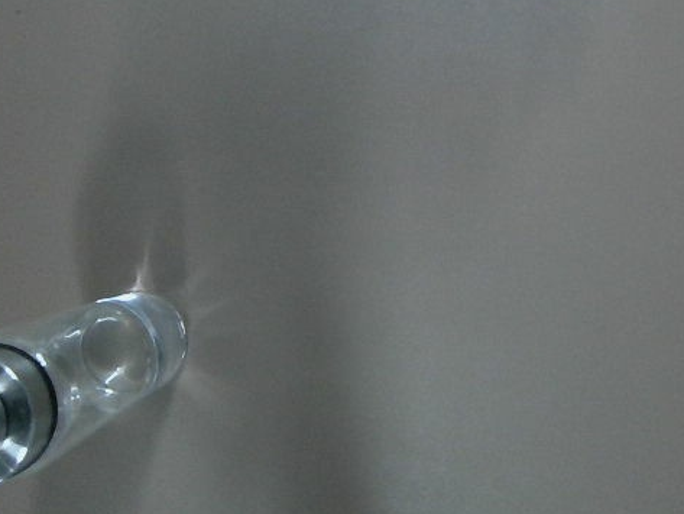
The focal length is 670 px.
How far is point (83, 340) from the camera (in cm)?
30.5
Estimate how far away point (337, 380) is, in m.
0.409
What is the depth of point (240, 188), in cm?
41.0
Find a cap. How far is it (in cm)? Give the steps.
Location: (6, 397)
Opposite edges: (7, 346), (7, 478)
Size in pixels = 478 − 346 = 132 px
Physical size ≈ 4.8 cm
Distance = focal length × physical size ÷ size in pixels = 670 × 4.8 ÷ 132 = 24.4 cm
